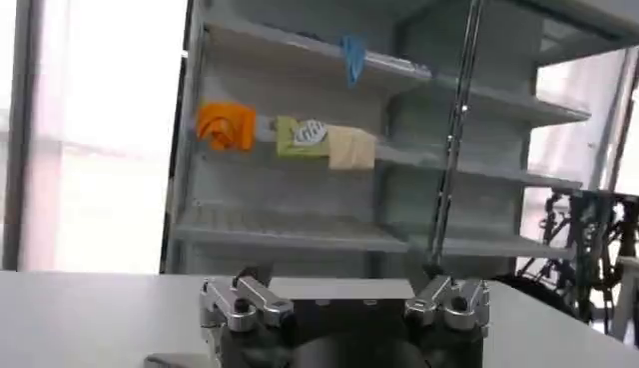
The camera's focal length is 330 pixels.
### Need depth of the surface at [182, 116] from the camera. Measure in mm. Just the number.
958

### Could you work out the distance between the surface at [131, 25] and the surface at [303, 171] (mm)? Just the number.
1016

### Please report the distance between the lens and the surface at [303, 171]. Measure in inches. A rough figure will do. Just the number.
62

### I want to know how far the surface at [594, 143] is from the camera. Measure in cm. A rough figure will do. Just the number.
216

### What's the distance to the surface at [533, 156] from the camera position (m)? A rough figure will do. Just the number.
2.05

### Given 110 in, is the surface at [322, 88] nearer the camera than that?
Yep.

